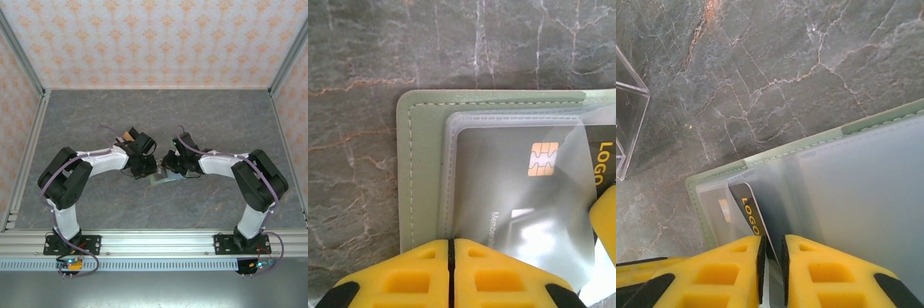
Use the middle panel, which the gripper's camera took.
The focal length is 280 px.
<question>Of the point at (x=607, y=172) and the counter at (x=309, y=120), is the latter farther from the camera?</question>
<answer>no</answer>
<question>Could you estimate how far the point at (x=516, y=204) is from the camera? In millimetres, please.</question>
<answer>Roughly 96 millimetres from the viewpoint.</answer>
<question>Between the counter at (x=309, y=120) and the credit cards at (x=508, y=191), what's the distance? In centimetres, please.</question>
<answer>They're about 6.2 centimetres apart.</answer>
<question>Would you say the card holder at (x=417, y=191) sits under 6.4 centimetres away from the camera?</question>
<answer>no</answer>
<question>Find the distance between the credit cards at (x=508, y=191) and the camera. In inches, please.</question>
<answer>Roughly 3.7 inches.</answer>
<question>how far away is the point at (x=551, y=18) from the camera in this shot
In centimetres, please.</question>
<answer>8.4 centimetres, roughly.</answer>
